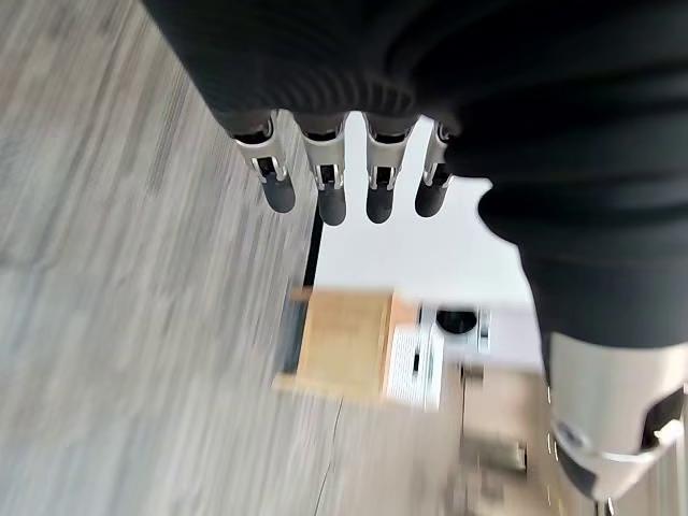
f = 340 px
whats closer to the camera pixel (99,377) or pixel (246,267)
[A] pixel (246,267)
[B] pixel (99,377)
[B]

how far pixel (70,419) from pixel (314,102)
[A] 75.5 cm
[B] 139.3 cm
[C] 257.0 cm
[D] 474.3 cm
[A]

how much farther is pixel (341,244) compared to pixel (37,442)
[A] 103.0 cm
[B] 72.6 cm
[B]

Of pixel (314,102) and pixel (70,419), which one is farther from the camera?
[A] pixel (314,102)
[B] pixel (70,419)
[B]

